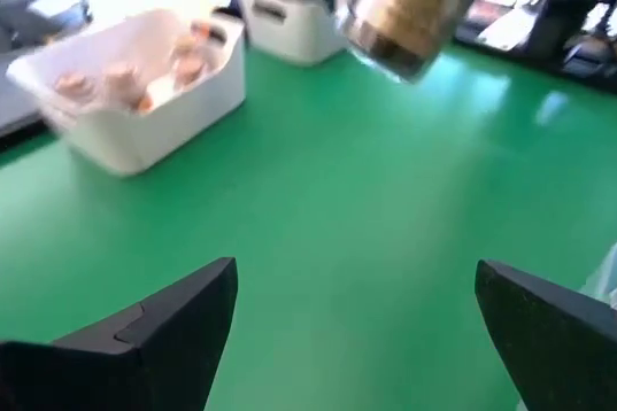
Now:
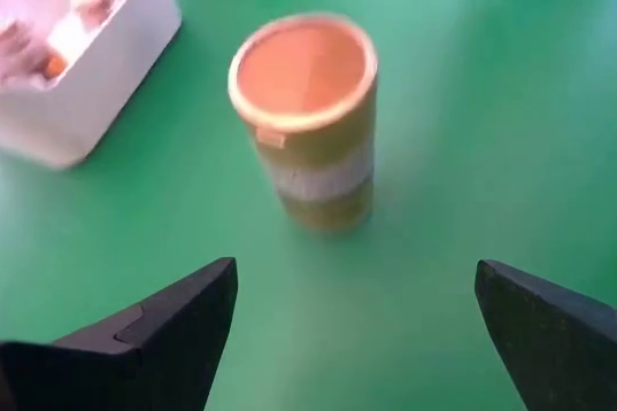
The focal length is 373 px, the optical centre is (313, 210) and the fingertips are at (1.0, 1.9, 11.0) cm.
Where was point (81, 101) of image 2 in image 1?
[153, 132]
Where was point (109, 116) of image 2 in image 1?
[169, 148]
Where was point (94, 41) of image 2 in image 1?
[180, 97]
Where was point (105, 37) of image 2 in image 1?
[188, 96]
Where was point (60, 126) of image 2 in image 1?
[132, 145]
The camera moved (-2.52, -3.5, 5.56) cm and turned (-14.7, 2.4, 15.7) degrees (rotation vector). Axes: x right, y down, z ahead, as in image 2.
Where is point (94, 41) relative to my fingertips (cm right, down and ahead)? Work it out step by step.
Same point in image 1: (180, 97)
Lens distortion: small
Corrected for the turn = (180, 97) rotated by (14.7, -2.4, -15.7) degrees = (103, 29)
Parallax in y = 29 - 41 = -12 px
Pixels from centre = 29 - 210 = -181 px
Depth = (focal length * move down - pixels from centre * move ahead) / parallax = (373 * (-3.5) - (-181) * 5.56) / (-12) = (-1305.5 - (-1006.36)) / (-12) = -299.14 / (-12) = 24.9 cm
Right of the camera ≈ -14.7 cm
Down from the camera ≈ -11.5 cm
Offset = (right, down, depth) - fingertips = (-14.7, -11.5, 24.9) - (1.0, 1.9, 11.0) = (-15.7, -13.4, 13.9) cm
Between the fingers? no
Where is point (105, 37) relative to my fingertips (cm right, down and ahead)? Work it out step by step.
Same point in image 1: (188, 96)
Lens distortion: small, but the parallax is too slight for a reliable depth
Depth by eye ≈ 26.2 cm
Right of the camera ≈ -14.8 cm
Down from the camera ≈ -12.4 cm
Offset = (right, down, depth) - fingertips = (-14.8, -12.4, 26.2) - (1.0, 1.9, 11.0) = (-15.8, -14.3, 15.2) cm
Between the fingers? no
